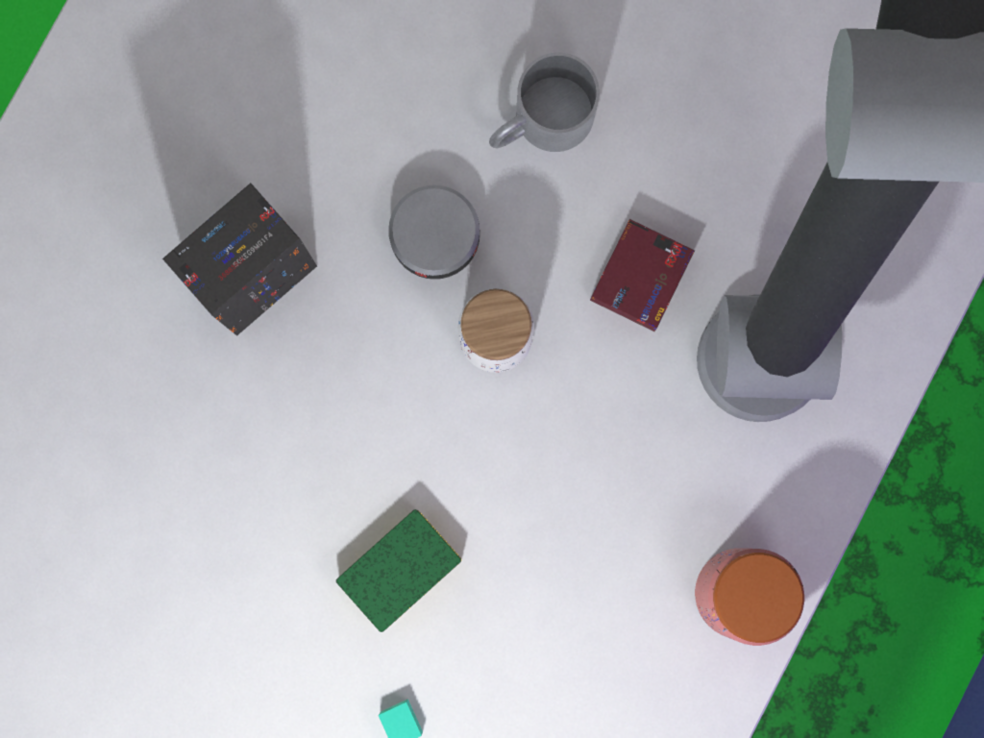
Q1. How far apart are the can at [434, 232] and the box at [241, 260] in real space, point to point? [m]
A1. Roughly 0.21 meters.

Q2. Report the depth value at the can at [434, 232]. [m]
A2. Roughly 1.73 meters.

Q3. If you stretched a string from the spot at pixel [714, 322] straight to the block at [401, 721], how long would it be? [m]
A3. Roughly 0.46 meters.

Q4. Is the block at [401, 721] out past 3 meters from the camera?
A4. No.

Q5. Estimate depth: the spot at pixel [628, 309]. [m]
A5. Roughly 1.74 meters.

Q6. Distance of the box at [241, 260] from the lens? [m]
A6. Roughly 1.60 meters.

